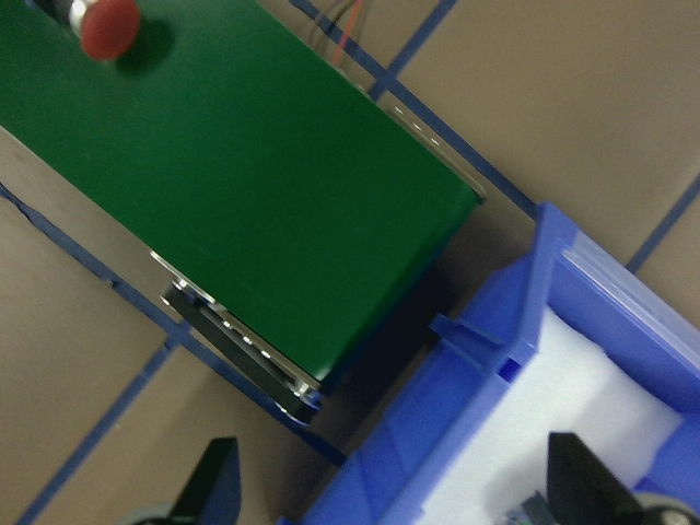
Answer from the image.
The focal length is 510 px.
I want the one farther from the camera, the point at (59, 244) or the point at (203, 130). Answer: point at (59, 244)
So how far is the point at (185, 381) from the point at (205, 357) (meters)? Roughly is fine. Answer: 0.02
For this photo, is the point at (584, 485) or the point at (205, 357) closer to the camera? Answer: point at (584, 485)
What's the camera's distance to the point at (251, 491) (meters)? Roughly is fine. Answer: 0.38
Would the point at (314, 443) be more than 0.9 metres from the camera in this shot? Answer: No
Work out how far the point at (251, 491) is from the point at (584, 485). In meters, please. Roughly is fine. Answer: 0.31
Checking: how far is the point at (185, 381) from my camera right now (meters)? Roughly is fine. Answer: 0.37
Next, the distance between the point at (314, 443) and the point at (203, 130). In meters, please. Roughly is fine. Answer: 0.23
